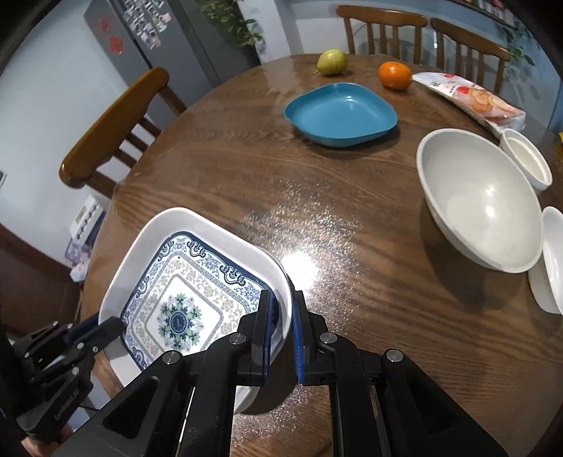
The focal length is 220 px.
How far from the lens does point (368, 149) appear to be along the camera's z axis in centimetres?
22.2

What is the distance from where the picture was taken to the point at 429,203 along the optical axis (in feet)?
0.42

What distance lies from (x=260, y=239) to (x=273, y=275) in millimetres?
84

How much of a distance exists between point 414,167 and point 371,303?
0.519 ft

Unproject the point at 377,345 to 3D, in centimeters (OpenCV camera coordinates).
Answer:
(7.4, 7.9, 13.8)

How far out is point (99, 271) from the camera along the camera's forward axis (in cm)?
25.6

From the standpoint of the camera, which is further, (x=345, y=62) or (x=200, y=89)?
(x=200, y=89)

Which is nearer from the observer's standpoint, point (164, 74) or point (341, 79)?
point (341, 79)

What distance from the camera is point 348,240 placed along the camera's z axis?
0.18 m

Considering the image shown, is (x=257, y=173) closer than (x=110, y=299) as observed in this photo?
No

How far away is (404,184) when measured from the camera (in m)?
0.19

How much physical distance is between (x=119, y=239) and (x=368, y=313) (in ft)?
1.13

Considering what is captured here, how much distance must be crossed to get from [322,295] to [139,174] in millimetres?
386

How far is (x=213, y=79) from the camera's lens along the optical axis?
913 millimetres

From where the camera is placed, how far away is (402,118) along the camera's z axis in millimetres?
235

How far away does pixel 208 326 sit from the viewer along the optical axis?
0.432 feet

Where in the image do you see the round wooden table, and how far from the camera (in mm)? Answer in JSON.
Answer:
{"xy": [246, 169], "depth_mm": 253}

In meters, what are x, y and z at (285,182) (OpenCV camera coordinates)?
(0.007, -0.062, 0.228)
